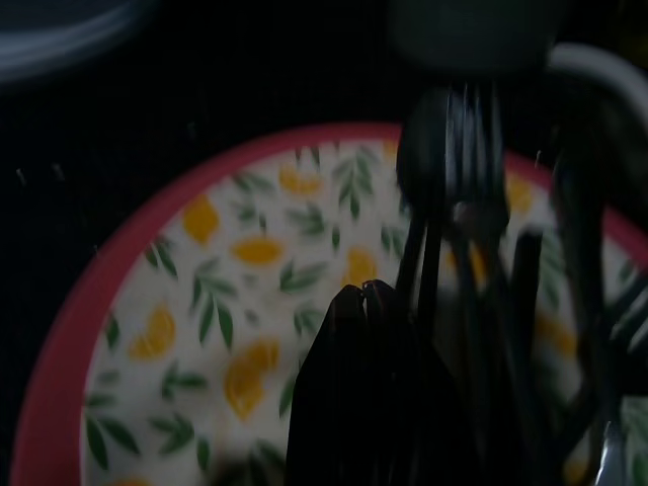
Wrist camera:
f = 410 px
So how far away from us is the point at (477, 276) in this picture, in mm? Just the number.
116
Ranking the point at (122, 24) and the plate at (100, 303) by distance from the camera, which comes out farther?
point at (122, 24)
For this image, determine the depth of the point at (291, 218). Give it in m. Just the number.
0.166
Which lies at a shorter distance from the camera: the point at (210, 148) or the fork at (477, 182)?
fork at (477, 182)
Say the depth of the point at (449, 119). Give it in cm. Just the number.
12.4
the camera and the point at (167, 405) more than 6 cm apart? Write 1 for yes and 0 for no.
1
